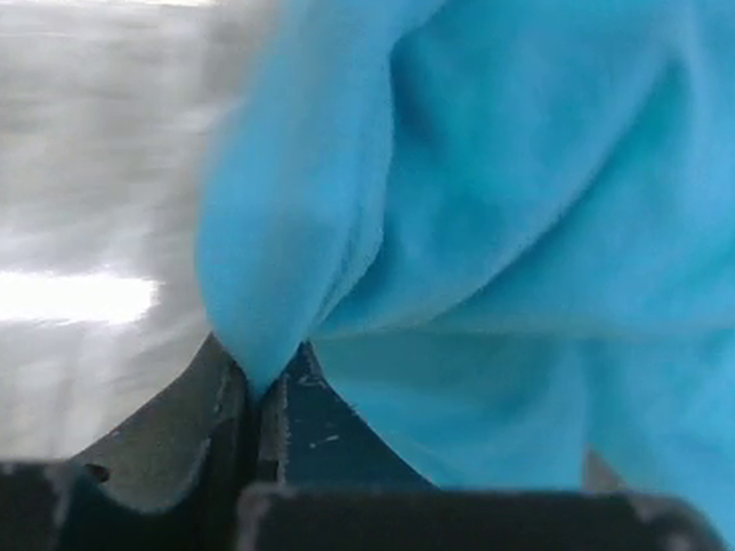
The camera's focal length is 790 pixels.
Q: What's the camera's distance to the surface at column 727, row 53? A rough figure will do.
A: 19 centimeters
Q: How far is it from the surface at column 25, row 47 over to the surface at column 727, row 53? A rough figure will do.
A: 16 centimeters
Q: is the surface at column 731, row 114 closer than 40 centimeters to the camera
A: Yes
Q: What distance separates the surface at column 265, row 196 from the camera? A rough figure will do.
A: 18 centimeters
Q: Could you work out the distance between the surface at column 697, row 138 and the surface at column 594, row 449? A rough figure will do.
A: 8 centimeters
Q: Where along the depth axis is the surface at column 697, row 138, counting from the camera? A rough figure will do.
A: 19 centimeters
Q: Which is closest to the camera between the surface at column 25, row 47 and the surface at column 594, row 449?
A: The surface at column 25, row 47
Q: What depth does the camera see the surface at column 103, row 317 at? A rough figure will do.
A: 20 centimeters
